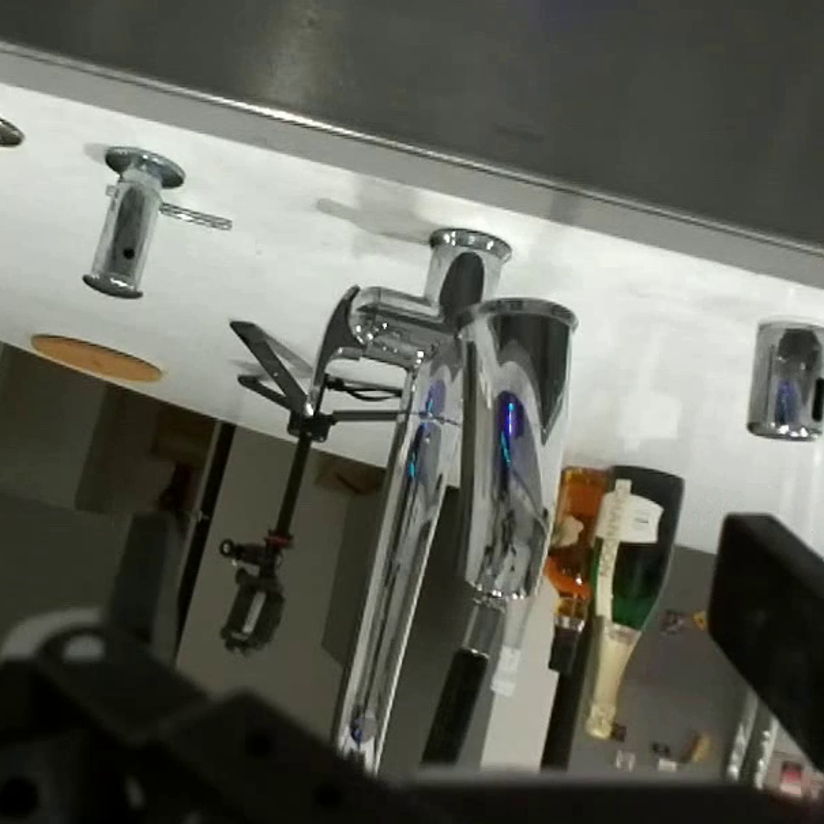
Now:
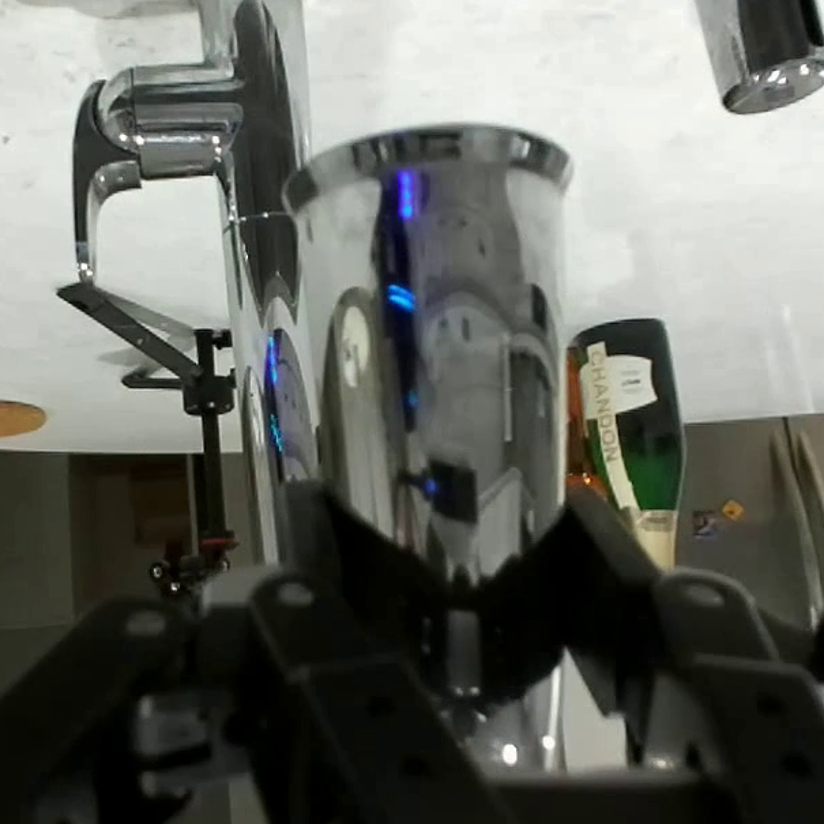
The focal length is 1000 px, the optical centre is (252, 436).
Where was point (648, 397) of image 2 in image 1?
[650, 537]
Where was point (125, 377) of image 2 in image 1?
[241, 376]
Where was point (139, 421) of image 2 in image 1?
[233, 403]
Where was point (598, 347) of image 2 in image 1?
[625, 484]
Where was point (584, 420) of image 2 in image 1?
[594, 536]
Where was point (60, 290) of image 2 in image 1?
[232, 323]
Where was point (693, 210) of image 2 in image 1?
[729, 429]
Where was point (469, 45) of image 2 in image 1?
[598, 311]
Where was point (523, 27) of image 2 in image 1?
[639, 315]
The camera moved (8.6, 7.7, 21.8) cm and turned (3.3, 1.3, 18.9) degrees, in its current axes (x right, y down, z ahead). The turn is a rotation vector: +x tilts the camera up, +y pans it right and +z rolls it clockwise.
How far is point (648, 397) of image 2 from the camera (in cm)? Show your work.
In image 1: (650, 537)
Lens distortion: small
Without the rotation = (650, 537) rotated by (-3.3, -1.3, -18.9) degrees = (646, 463)
Parallax in y = 463 - 397 = 66 px
Pixels from centre = 463 - 436 = 27 px
Depth = (focal length * move down - pixels from centre * move ahead) / parallax = (1000 * 7.7 - 27 * 21.8) / 66 = (7700 - 588.6) / 66 = 7111.4 / 66 = 107.7 cm
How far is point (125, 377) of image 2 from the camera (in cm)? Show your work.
In image 1: (241, 376)
Lens distortion: small
Without the rotation = (241, 376) rotated by (-3.3, -1.3, -18.9) degrees = (209, 443)
Parallax in x = 209 - 125 = 84 px
Pixels from centre = 209 - 252 = -43 px
Depth = (focal length * move right - pixels from centre * move ahead) / parallax = (1000 * 8.6 - (-43) * 21.8) / 84 = (8600 - (-937.4)) / 84 = 9537.4 / 84 = 113.5 cm
